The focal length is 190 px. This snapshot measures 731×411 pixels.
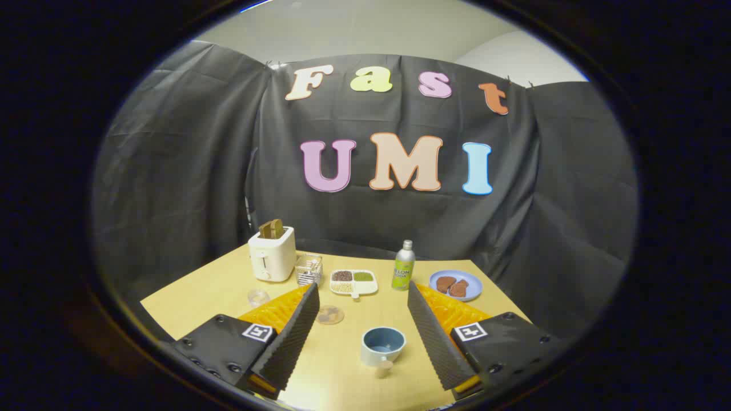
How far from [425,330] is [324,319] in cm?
41.7

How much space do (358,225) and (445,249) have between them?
1.566ft

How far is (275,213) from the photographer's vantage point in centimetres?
98.0

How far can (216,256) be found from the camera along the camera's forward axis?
715 mm

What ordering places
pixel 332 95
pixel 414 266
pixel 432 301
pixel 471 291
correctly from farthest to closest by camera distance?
1. pixel 332 95
2. pixel 414 266
3. pixel 471 291
4. pixel 432 301

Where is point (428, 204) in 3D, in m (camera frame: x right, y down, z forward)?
(0.285, -0.047, 0.891)

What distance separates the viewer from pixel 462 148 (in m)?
0.82

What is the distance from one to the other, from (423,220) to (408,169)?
0.30 metres

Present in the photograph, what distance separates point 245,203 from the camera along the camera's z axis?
919mm

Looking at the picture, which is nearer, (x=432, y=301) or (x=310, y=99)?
(x=432, y=301)

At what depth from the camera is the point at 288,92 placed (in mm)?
854

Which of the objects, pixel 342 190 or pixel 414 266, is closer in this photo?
pixel 414 266

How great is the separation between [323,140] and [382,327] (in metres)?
0.94

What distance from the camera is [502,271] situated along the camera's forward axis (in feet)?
2.76

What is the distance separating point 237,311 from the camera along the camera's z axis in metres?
0.35

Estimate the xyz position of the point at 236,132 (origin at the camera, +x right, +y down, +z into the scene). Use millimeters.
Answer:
(-747, -519, 752)

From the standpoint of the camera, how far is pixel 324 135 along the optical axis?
2.892 ft

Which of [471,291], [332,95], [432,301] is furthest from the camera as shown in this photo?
[332,95]

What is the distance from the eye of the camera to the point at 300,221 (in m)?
0.98

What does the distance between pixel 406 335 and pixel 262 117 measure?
1.34 meters

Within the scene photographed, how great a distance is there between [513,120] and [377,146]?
0.87 m

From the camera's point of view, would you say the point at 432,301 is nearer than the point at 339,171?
Yes

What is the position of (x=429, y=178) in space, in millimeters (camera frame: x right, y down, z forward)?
(291, -193, 867)
